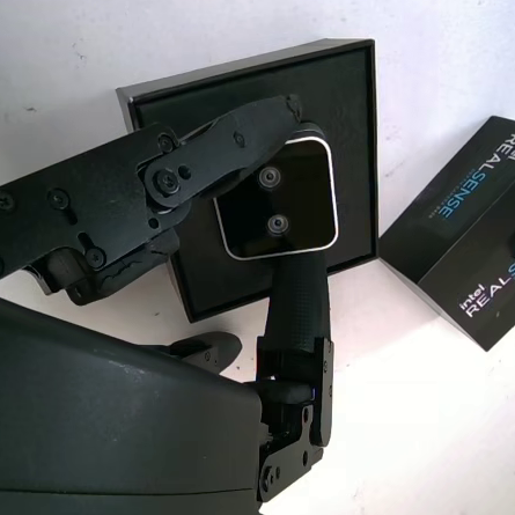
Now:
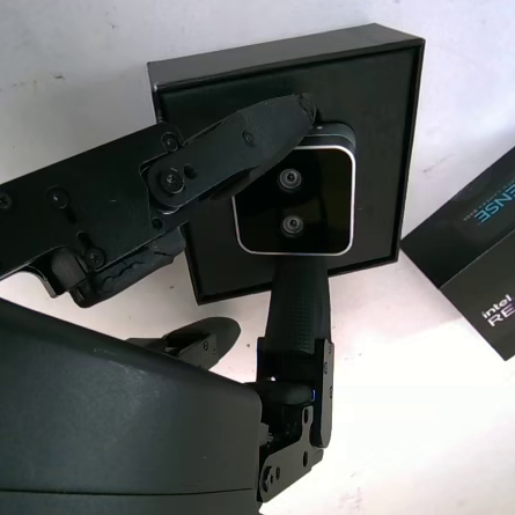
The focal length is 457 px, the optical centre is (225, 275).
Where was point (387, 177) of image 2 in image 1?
[357, 177]
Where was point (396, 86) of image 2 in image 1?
[356, 89]
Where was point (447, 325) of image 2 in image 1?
[426, 327]
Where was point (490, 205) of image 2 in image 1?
[451, 200]
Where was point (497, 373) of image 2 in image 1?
[478, 369]
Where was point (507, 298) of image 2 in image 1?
[480, 287]
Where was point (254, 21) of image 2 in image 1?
[215, 44]
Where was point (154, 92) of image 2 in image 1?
[130, 104]
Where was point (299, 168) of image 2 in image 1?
[277, 166]
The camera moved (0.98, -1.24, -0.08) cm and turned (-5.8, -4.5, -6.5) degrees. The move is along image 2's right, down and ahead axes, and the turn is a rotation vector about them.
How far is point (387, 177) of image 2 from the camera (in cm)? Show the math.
In image 1: (357, 177)
Lens distortion: small
With the camera's turn undone = (357, 177) rotated by (5.8, 4.5, 6.5) degrees = (415, 143)
Shift in y = 143 - 177 = -34 px
Pixels from centre = 143 - 275 = -132 px
Depth = (focal length · move down - pixels from centre · move ahead) / shift = (457 · (-1.24) - (-132) · (-0.08)) / (-34) = (-566.68 - 10.56) / (-34) = -577.24 / (-34) = 17.0 cm
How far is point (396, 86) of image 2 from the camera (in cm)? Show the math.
In image 1: (356, 89)
Lens distortion: small
With the camera's turn undone = (356, 89) rotated by (5.8, 4.5, 6.5) degrees = (428, 46)
Shift in y = 46 - 86 = -40 px
Pixels from centre = 46 - 275 = -229 px
Depth = (focal length · move down - pixels from centre · move ahead) / shift = (457 · (-1.24) - (-229) · (-0.08)) / (-40) = (-566.68 - 18.32) / (-40) = -585 / (-40) = 14.6 cm
